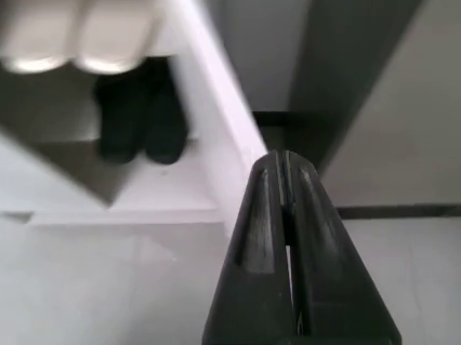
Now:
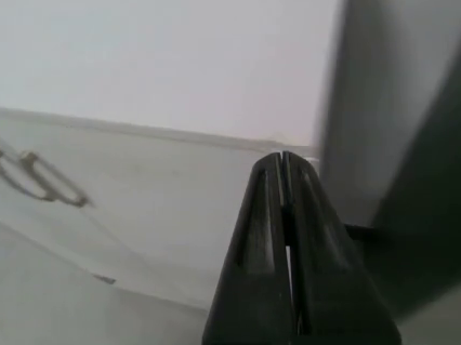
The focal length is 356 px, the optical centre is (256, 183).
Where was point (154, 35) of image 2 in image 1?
out of view
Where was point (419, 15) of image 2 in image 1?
out of view
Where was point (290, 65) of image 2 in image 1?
out of view
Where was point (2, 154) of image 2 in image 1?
out of view
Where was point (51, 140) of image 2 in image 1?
out of view
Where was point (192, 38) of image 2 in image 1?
out of view
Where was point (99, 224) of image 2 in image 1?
out of view
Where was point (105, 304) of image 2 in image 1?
[25, 247]
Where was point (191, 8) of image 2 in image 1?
out of view
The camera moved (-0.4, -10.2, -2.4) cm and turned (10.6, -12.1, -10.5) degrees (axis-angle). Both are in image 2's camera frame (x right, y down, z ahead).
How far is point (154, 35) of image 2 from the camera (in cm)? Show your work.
In image 1: out of view, so can't triangulate
Depth by eye ≈ 31.1 cm
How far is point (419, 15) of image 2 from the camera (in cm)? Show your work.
In image 1: out of view, so can't triangulate
Depth by eye ≈ 45.5 cm
